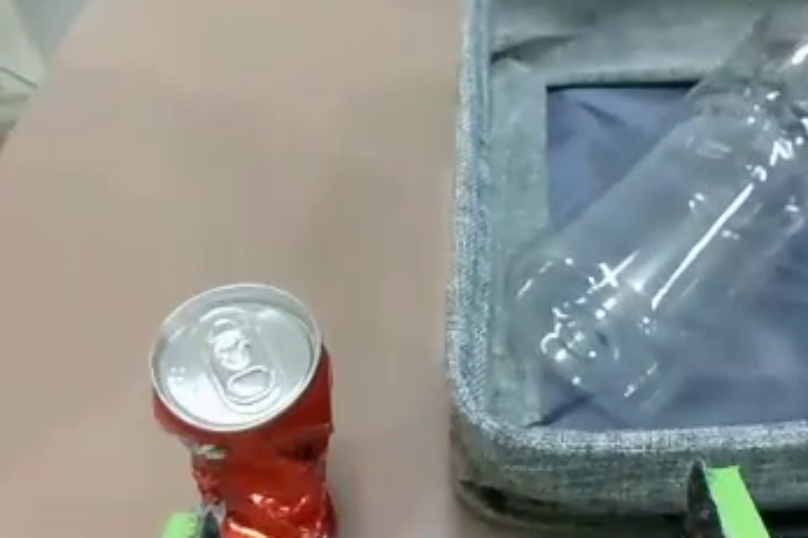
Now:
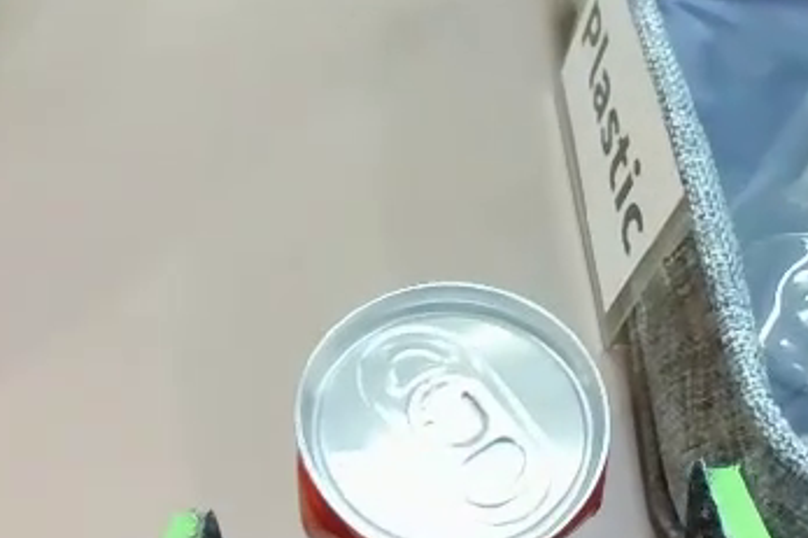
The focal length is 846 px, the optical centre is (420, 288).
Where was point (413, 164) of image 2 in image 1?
[340, 215]
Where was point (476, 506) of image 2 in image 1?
[238, 404]
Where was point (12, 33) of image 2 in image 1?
[69, 93]
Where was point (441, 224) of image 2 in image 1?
[351, 261]
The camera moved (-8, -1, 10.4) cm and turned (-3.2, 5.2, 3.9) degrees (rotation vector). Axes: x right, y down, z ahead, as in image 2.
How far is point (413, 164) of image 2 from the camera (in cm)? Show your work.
Same point in image 1: (340, 215)
Lens distortion: small
With the camera's turn undone = (340, 215) rotated by (3.2, -5.2, -3.9) degrees = (254, 174)
Shift in x = 254 − 413 = -159 px
Pixels from centre = 254 − 420 = -166 px
Depth = (focal length × move right − pixels from centre × move ahead) / shift = (846 × (-8) − (-166) × 10.4) / (-159) = (-6768 − (-1726.4)) / (-159) = -5041.6 / (-159) = 31.7 cm
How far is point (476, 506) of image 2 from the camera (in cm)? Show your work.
Same point in image 1: (238, 404)
Lens distortion: small
With the camera's turn undone = (238, 404) rotated by (3.2, -5.2, -3.9) degrees = (164, 373)
Shift in x = 164 − 476 = -312 px
Pixels from centre = 164 − 420 = -256 px
Depth = (focal length × move right − pixels from centre × move ahead) / shift = (846 × (-8) − (-256) × 10.4) / (-312) = (-6768 − (-2662.4)) / (-312) = -4105.6 / (-312) = 13.2 cm
